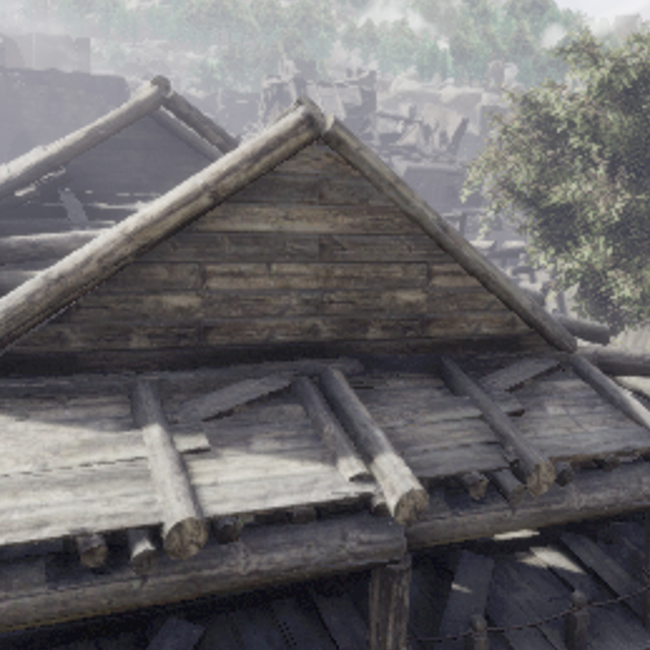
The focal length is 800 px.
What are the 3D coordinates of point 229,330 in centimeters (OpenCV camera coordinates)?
(-113, 5, 979)

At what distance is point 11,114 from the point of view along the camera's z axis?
44367 mm

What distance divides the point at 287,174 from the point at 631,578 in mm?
7649

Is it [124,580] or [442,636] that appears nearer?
[124,580]

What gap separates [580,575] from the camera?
38.2 feet

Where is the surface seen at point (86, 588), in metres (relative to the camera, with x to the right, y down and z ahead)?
(-2.08, 2.32, 7.27)

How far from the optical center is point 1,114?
145 feet

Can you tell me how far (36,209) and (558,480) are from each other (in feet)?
47.4

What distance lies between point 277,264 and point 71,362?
8.53 feet

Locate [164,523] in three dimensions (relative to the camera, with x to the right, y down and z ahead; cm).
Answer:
(-146, 183, 756)

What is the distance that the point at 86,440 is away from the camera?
8.33 meters

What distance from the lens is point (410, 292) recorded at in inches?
414

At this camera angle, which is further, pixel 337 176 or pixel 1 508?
pixel 337 176

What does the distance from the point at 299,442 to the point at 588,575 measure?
5543 millimetres

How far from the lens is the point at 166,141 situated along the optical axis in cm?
2254

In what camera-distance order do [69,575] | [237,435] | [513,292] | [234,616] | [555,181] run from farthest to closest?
[555,181] > [513,292] > [234,616] > [237,435] > [69,575]

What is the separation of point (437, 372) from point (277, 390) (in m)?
2.56

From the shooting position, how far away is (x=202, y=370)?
9.59 metres

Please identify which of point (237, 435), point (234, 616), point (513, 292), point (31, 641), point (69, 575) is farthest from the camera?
point (513, 292)

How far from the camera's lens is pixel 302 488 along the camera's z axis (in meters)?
8.23

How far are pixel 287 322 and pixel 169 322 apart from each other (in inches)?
57.0

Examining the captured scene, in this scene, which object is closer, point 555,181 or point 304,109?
point 304,109

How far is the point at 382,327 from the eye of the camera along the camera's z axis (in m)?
10.5
